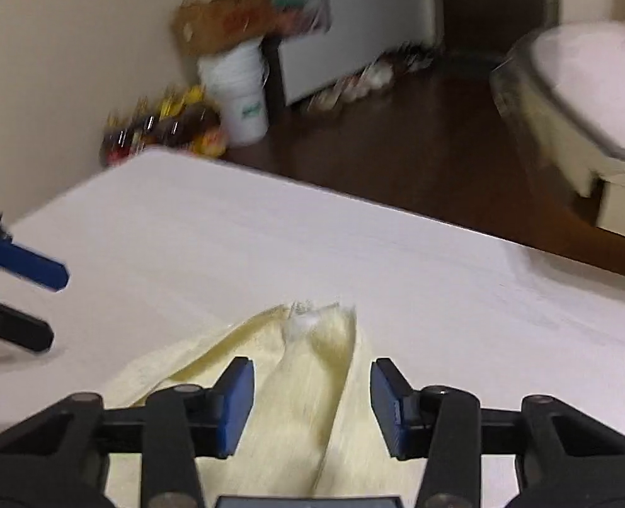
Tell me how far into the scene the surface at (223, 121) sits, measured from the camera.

approx. 203 centimeters

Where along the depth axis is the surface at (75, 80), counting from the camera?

approx. 161 centimeters

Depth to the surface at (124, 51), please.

approx. 174 centimeters

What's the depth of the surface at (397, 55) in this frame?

approx. 276 centimeters

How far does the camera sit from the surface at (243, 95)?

approx. 198 centimeters

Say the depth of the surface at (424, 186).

approx. 167 centimeters

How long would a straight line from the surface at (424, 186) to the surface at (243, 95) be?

approx. 90 centimeters

